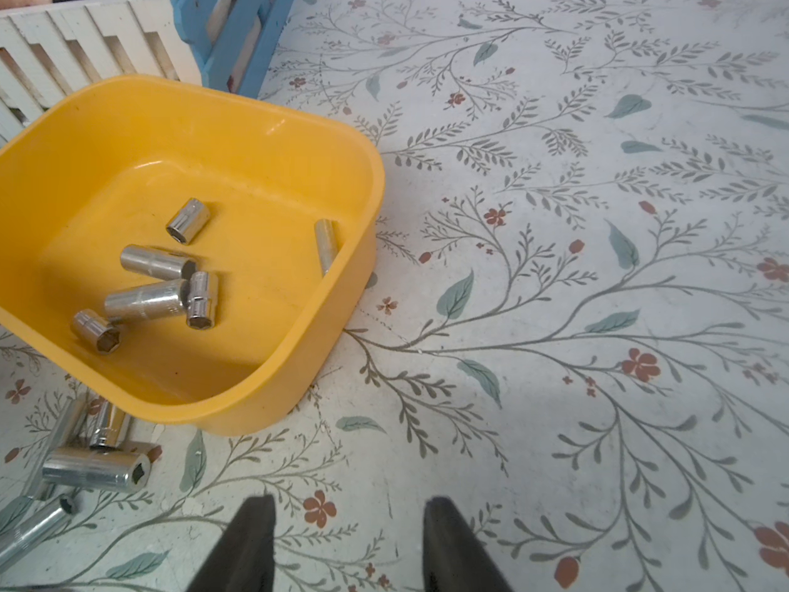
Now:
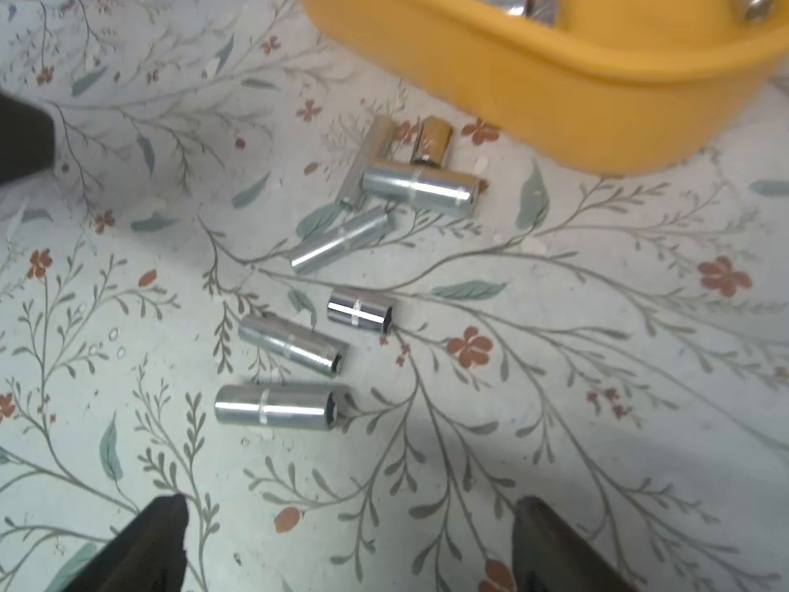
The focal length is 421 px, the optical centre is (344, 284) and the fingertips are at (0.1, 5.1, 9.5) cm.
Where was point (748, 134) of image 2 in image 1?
[336, 378]
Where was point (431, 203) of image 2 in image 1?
[103, 486]
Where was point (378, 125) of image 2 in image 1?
[76, 402]
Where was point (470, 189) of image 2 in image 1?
[132, 467]
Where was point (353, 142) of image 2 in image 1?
[54, 421]
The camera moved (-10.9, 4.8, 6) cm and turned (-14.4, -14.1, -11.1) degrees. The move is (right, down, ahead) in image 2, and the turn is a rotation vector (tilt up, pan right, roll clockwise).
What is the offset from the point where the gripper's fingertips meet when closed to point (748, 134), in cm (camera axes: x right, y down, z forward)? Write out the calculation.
Same point in image 1: (336, 378)
Lens distortion: small
Corrected for the turn = (336, 378) rotated by (14.4, 14.1, 11.1) degrees = (432, 279)
Disparity in x = 432 - 748 = -316 px
Pixels from centre = 432 - 344 = 88 px
Depth = (focal length · move right - pixels from centre · move ahead) / disparity = (421 · (-10.9) - 88 · 6) / (-316) = (-4588.9 - 528) / (-316) = -5116.9 / (-316) = 16.2 cm
Right of the camera ≈ 15.6 cm
Down from the camera ≈ -5.4 cm
Offset = (right, down, depth) - fingertips = (15.6, -5.4, 16.2) - (0.1, 5.1, 9.5) = (15.5, -10.5, 6.7) cm
Would the fingertips close on that exact spot? no
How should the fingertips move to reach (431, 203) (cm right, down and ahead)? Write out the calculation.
Same point in image 1: (103, 486)
Lens distortion: small
Corrected for the turn = (103, 486) rotated by (14.4, 14.1, 11.1) degrees = (218, 323)
Disparity in x = 218 - 431 = -213 px
Pixels from centre = 218 - 344 = -126 px
Depth = (focal length · move right - pixels from centre · move ahead) / disparity = (421 · (-10.9) - (-126) · 6) / (-213) = (-4588.9 - (-756)) / (-213) = -3832.9 / (-213) = 18.0 cm
Right of the camera ≈ 3.7 cm
Down from the camera ≈ -3.2 cm
Offset = (right, down, depth) - fingertips = (3.7, -3.2, 18.0) - (0.1, 5.1, 9.5) = (3.6, -8.3, 8.5) cm
Would the fingertips close on that exact spot? no
